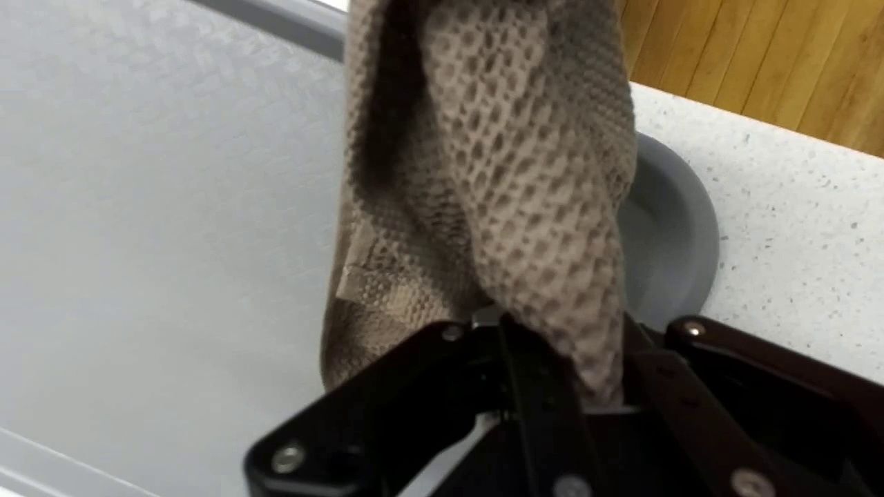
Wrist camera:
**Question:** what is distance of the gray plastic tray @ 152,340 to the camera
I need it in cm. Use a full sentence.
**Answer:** From the viewpoint of this photo, the gray plastic tray @ 152,340 is 27.7 cm away.

